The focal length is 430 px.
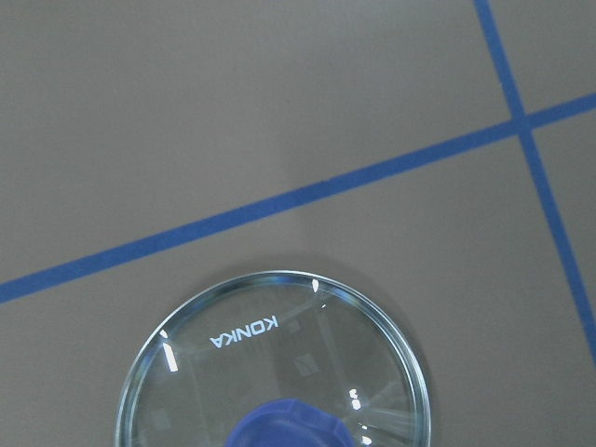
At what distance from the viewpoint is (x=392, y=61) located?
0.268m

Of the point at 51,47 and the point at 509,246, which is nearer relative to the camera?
the point at 51,47

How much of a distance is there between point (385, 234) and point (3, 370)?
0.225 metres

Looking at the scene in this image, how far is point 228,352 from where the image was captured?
246 millimetres

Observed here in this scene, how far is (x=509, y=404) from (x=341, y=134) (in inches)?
7.73

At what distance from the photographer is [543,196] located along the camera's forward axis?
277mm

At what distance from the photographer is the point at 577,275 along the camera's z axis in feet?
0.910

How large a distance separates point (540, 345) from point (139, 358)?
0.242 meters

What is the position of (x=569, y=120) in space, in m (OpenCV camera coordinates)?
(0.178, -0.069, 0.283)

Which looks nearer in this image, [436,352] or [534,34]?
[436,352]

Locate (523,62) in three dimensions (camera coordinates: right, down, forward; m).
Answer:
(0.147, -0.106, 0.280)

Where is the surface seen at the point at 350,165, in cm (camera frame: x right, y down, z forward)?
(3.2, -3.6, 26.2)

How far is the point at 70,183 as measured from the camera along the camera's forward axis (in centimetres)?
24.0

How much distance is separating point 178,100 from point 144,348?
0.142m

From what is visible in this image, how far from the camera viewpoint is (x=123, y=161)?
0.802 feet

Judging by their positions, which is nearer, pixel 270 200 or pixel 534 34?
pixel 270 200

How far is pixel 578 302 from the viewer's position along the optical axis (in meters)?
0.276

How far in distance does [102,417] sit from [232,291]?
0.097 metres

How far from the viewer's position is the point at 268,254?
0.252m

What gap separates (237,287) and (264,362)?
0.152ft

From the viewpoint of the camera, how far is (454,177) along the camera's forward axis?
10.62 inches
